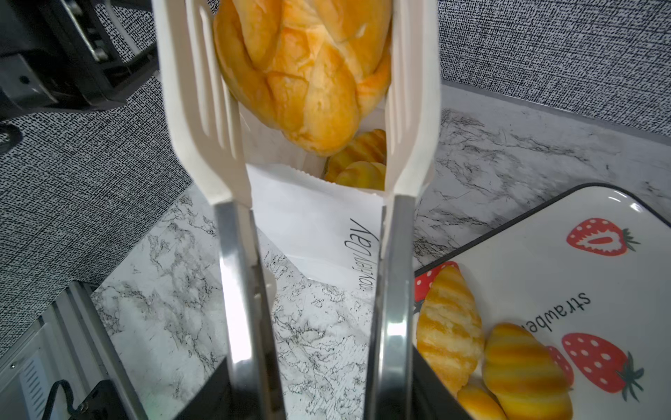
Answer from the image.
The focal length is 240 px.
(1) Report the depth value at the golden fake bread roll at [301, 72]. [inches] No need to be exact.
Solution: Around 4 inches.
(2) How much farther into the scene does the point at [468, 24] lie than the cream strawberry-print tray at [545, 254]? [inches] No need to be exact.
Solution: 4 inches.
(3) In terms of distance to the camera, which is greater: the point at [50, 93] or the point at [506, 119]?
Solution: That would be the point at [506, 119].
